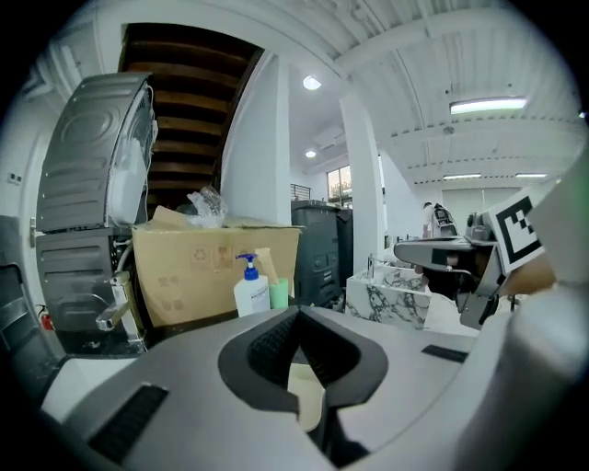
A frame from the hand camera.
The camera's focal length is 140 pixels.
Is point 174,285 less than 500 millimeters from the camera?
Yes.
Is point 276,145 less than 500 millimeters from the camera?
No.
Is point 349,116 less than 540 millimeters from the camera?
No.
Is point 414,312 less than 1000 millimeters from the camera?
Yes.
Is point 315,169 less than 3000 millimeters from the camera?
No.
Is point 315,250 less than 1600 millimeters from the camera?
Yes.
